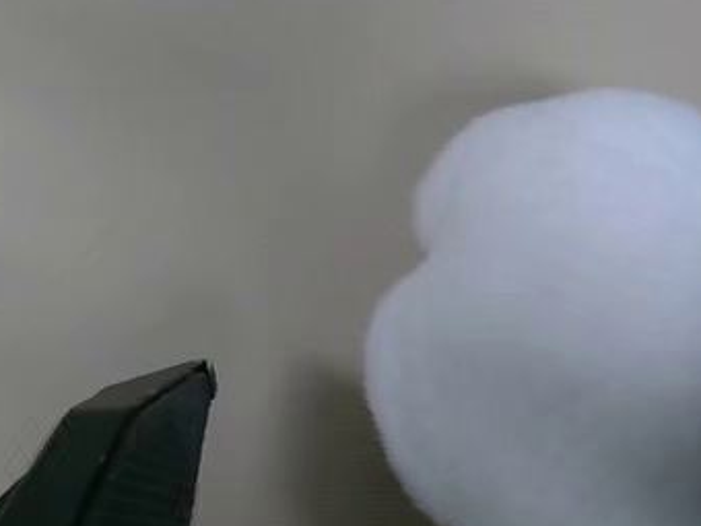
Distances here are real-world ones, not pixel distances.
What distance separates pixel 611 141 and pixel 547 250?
0.051 ft

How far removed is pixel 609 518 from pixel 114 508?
0.173 ft

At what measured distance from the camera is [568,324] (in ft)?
0.303

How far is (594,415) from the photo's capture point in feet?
0.282

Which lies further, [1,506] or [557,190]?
[557,190]

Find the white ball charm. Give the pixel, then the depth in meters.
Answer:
(586, 341), 0.091 meters

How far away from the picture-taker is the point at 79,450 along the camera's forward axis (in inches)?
2.82

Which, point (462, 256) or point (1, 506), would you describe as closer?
point (1, 506)

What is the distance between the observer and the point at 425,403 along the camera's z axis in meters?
0.091

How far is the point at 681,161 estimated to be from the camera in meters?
0.097

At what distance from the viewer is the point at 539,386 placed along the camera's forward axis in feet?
0.287

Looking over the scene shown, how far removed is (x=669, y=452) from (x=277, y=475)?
0.053 meters

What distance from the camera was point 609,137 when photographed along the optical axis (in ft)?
0.325

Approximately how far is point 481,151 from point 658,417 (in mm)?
40

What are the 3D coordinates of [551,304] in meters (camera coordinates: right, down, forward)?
(0.024, 0.005, 0.094)

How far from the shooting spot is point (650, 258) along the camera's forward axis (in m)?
0.097

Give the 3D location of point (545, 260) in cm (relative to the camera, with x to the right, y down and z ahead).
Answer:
(2.4, 0.0, 9.7)
